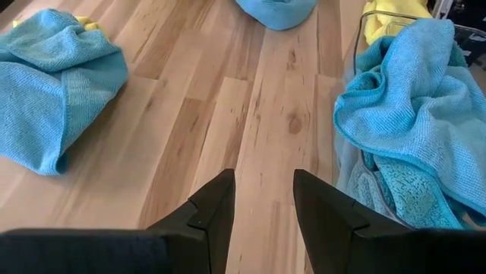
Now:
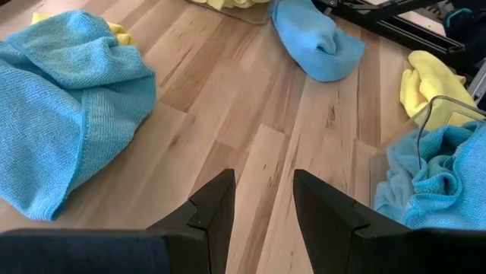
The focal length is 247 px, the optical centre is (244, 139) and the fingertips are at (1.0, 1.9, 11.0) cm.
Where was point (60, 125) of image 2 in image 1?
[48, 100]
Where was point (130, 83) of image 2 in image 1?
[101, 60]
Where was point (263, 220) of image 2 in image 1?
[233, 151]
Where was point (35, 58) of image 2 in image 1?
[18, 53]
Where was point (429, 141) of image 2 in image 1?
[367, 54]
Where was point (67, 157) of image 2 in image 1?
[59, 125]
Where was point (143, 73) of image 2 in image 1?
[109, 49]
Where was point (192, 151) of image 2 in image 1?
[166, 109]
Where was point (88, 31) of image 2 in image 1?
[57, 24]
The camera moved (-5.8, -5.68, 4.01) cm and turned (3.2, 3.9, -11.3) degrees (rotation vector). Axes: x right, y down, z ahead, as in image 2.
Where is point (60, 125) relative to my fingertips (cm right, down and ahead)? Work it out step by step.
Match in image 1: (48, 100)
Lens distortion: small
Without the rotation = (48, 100) rotated by (-3.2, -3.9, 11.3) degrees = (33, 71)
Disparity in y = 71 - 125 = -54 px
Pixels from centre = 71 - 139 = -68 px
Depth = (focal length × move down - pixels from centre × move ahead) / disparity = (247 × (-5.68) - (-68) × 4.01) / (-54) = (-1402.96 - (-272.68)) / (-54) = -1130.28 / (-54) = 20.9 cm
Right of the camera ≈ -15.8 cm
Down from the camera ≈ -1.2 cm
From the fingertips = (right, down, depth) - fingertips = (-15.8, -1.2, 20.9) - (1.0, 1.9, 11.0) = (-16.8, -3.1, 9.9) cm
Is that point where the fingertips would close? no
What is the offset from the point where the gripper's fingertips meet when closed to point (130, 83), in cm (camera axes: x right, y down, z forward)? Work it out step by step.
Match in image 1: (101, 60)
Lens distortion: small
Without the rotation = (101, 60) rotated by (-3.2, -3.9, 11.3) degrees = (98, 44)
Disparity in y = 44 - 83 = -39 px
Pixels from centre = 44 - 139 = -95 px
Depth = (focal length × move down - pixels from centre × move ahead) / disparity = (247 × (-5.68) - (-95) × 4.01) / (-39) = (-1402.96 - (-380.95)) / (-39) = -1022.01 / (-39) = 26.2 cm
Right of the camera ≈ -12.3 cm
Down from the camera ≈ -6.0 cm
From the fingertips = (right, down, depth) - fingertips = (-12.3, -6.0, 26.2) - (1.0, 1.9, 11.0) = (-13.3, -7.9, 15.2) cm
Is that point where the fingertips would close? no
